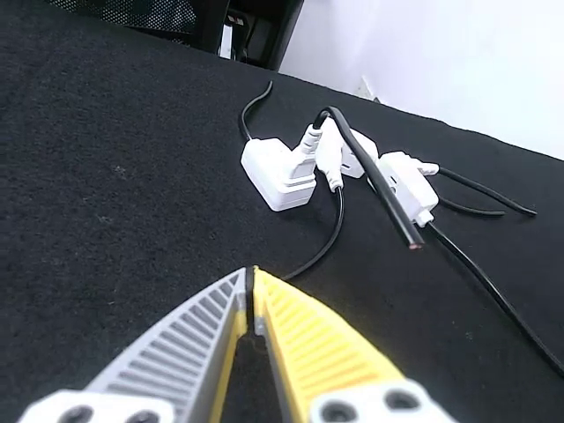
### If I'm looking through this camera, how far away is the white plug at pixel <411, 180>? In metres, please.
0.258 metres or so.

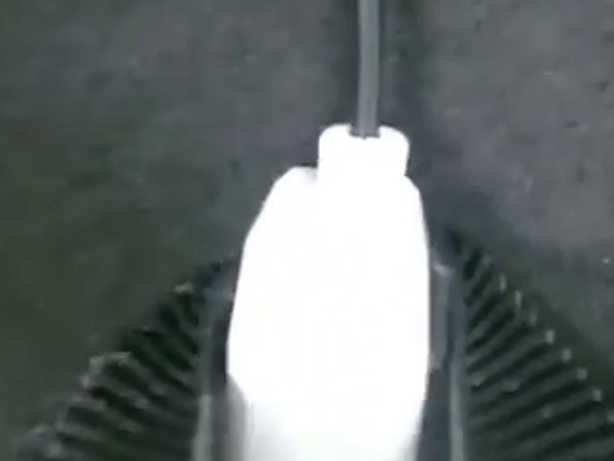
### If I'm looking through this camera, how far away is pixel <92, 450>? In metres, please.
0.093 metres or so.

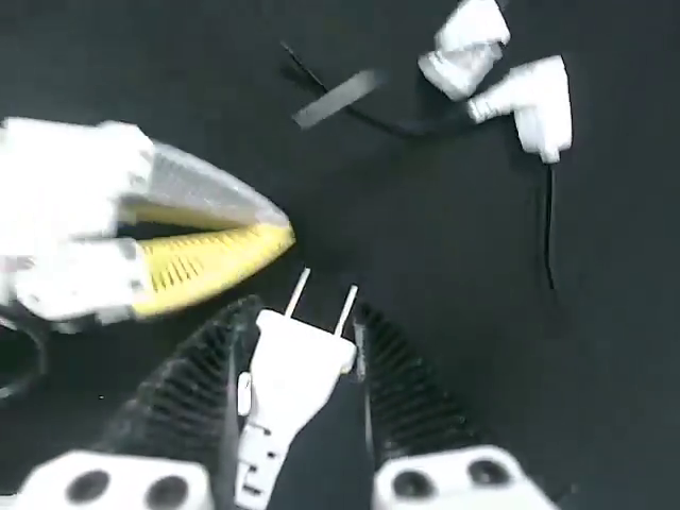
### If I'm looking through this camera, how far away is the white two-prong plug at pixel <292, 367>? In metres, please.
0.119 metres or so.

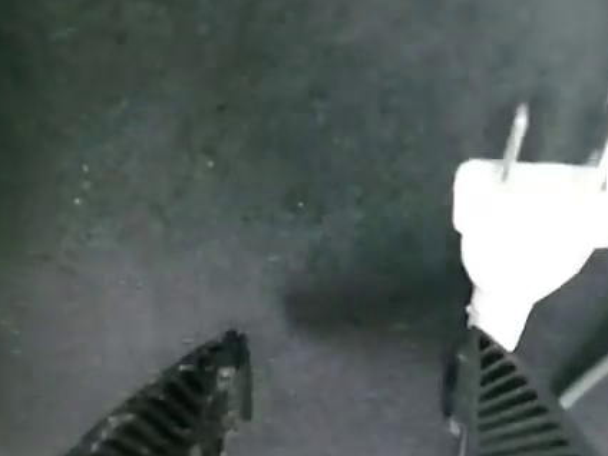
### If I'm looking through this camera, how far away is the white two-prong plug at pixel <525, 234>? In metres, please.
0.104 metres or so.

